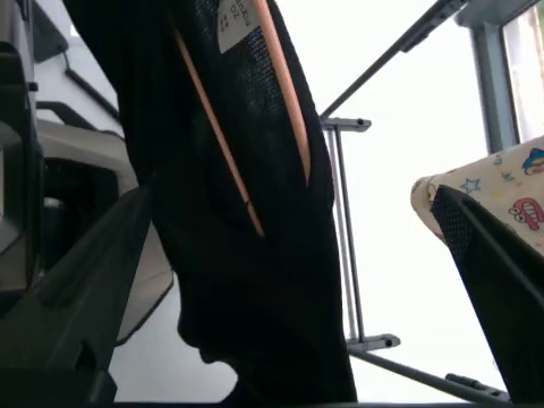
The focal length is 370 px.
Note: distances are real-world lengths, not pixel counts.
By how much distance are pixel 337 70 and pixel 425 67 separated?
0.387 meters

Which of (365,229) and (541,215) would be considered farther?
(365,229)

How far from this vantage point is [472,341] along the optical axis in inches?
49.65

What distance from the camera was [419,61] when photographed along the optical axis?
4.616 ft

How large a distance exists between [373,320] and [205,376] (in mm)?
537

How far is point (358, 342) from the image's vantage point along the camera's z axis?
1092 mm

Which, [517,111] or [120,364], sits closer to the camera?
[120,364]

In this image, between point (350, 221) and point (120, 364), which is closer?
point (120, 364)

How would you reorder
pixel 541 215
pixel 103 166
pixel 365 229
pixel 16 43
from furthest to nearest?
pixel 365 229, pixel 103 166, pixel 541 215, pixel 16 43

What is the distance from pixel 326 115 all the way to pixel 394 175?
0.336 meters

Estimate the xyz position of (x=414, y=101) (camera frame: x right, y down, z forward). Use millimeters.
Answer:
(522, -378, 1364)

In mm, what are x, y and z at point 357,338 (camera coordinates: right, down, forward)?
(259, 410, 1121)

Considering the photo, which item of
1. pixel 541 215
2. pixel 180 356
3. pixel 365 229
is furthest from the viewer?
pixel 365 229

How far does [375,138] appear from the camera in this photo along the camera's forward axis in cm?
128.1

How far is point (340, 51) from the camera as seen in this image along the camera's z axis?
4.268ft

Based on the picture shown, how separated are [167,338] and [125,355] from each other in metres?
0.111

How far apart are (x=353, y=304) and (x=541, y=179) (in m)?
0.756

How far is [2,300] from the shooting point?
0.328 meters

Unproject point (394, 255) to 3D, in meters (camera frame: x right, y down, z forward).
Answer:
(0.405, 0.172, 1.224)

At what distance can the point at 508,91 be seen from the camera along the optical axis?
1.434m

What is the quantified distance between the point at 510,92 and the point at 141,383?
1629mm

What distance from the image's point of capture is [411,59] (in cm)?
139.8

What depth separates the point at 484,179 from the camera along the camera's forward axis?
20.30 inches
